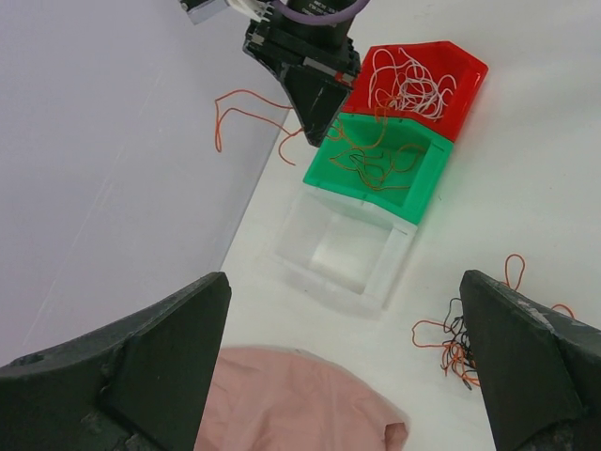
Measured against the claw, the pink cloth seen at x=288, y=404 lies left.
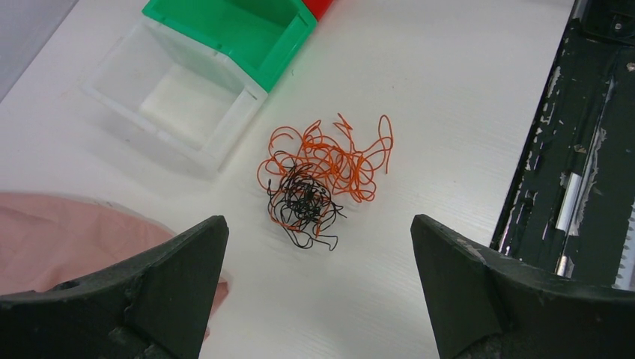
Measured against the claw, the white bin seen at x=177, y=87 lies left.
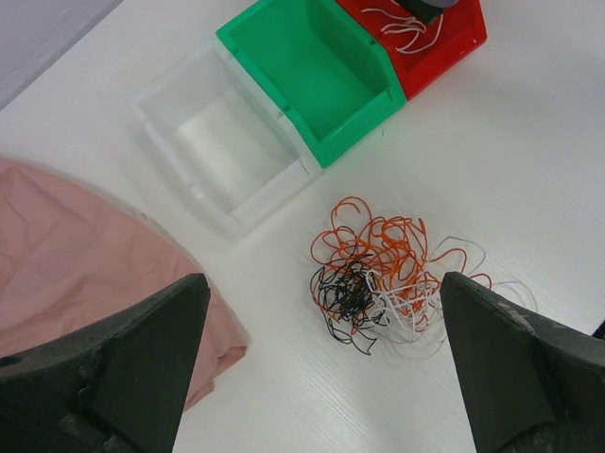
Measured against the claw, the pink cloth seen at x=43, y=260 lies left.
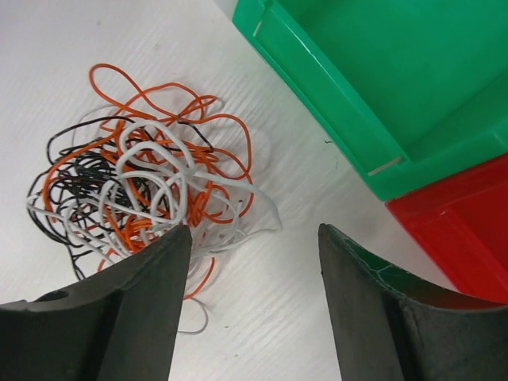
Measured against the claw, the red bin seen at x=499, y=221 lies right.
